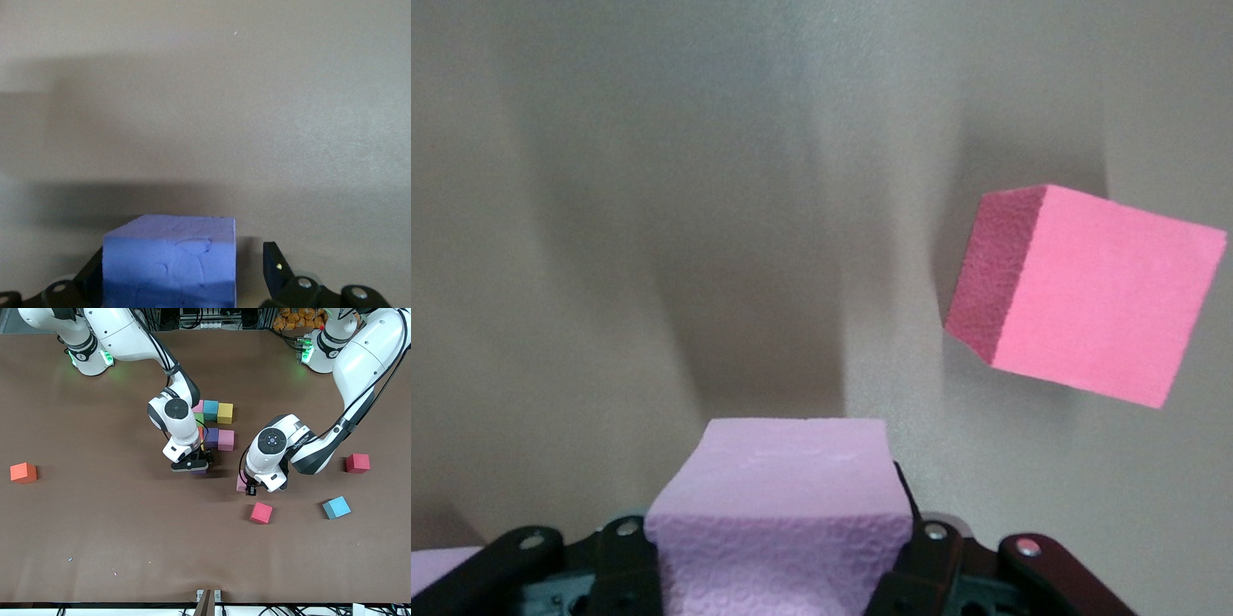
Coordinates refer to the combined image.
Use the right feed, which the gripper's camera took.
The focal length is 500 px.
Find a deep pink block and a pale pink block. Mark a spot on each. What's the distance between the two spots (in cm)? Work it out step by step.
Deep pink block: at (1084, 295), depth: about 15.3 cm
Pale pink block: at (776, 512), depth: about 10.9 cm
Difference across the image: about 10.3 cm
Depth difference = 15.3 - 10.9 = 4.4 cm
Straight-line distance = sqrt(difference across the image^2 + depth difference^2) = sqrt(10.3^2 + 4.4^2) = 11.2 cm
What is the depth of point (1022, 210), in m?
0.16
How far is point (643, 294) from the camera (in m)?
0.21
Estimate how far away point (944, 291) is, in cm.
21.3
